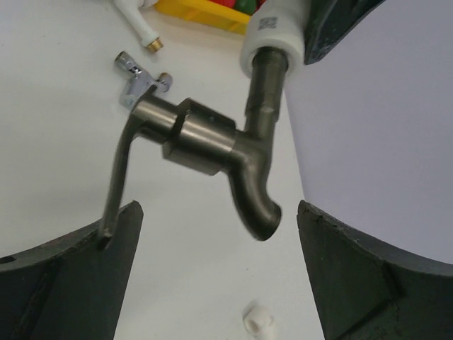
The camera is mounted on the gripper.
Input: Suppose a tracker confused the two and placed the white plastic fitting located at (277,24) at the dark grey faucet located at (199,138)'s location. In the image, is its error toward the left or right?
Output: Left.
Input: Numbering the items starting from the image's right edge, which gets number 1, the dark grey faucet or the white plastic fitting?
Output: The white plastic fitting.
